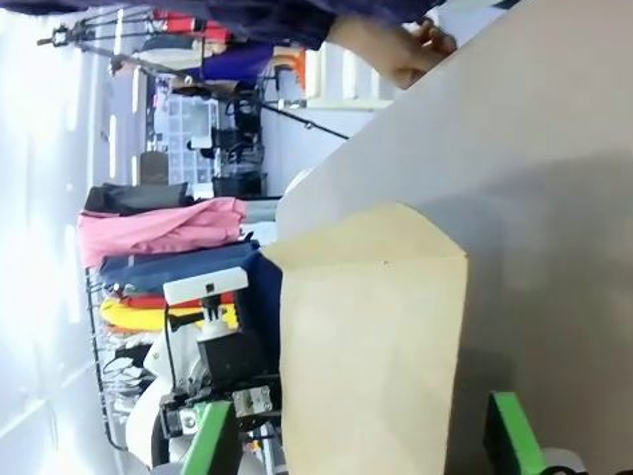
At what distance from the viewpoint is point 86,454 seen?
4395 mm

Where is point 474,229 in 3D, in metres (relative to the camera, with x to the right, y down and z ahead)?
(0.079, -0.005, 0.235)

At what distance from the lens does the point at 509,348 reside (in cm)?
20.9

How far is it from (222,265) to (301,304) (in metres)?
1.510

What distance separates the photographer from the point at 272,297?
0.549m

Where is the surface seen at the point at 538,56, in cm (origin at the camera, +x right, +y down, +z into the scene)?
(8.8, -7.5, 17.3)

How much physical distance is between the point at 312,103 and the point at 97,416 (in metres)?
4.707

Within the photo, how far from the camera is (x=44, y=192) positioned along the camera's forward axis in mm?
4269

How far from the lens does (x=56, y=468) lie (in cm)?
350.2

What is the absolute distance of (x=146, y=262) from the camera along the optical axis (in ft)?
5.996

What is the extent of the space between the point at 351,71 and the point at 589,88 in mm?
2516

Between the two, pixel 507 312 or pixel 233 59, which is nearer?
pixel 507 312

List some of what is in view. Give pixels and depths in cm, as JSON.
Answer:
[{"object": "tan lid", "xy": [374, 382], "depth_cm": 17.6}]

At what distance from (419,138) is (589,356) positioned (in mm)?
171

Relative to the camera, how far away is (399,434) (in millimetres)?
151

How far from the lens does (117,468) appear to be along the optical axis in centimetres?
535.7

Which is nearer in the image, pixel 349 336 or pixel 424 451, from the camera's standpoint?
pixel 424 451

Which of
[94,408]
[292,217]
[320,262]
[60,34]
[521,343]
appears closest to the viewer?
[521,343]
